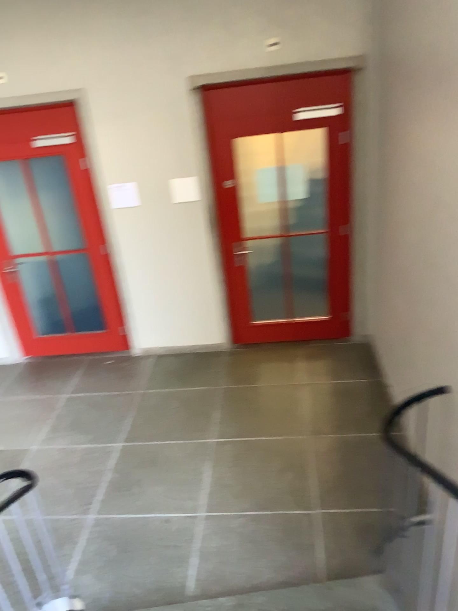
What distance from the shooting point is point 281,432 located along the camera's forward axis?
12.5 ft

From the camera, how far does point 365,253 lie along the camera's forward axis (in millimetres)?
4461

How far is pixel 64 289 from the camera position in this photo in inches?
192

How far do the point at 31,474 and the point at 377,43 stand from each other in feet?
11.8

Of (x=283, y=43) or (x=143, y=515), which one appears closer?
(x=143, y=515)

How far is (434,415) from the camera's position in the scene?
9.48 feet

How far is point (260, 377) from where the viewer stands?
4512 millimetres

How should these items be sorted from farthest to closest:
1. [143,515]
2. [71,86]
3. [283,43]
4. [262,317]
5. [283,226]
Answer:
[262,317], [283,226], [71,86], [283,43], [143,515]

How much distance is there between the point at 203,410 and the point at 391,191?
87.9 inches

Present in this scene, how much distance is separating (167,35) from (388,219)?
7.11 feet

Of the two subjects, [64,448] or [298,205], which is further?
[298,205]

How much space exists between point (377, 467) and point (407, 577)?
0.70 m

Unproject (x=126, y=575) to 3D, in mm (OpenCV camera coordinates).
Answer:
(-588, 1541, 2877)

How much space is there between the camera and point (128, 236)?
4570 mm

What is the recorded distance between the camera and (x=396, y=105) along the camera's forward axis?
3.29 meters

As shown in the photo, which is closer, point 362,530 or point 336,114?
point 362,530

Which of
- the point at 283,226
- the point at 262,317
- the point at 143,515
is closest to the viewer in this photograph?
the point at 143,515

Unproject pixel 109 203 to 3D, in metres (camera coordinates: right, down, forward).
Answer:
(-1.06, -0.89, 4.45)

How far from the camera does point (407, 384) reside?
3385 millimetres

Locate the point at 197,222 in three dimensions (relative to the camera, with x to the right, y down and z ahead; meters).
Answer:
(-0.28, -0.72, 4.48)

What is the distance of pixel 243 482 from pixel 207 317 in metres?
1.86

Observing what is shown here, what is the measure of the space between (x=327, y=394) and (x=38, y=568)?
7.95ft

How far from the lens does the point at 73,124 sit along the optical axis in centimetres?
424
